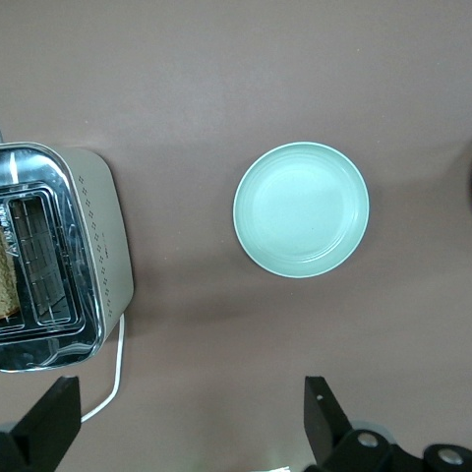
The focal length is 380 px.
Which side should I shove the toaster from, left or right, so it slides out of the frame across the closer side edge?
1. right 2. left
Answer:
1
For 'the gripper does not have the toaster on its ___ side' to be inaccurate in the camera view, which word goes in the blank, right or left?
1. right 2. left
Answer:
2
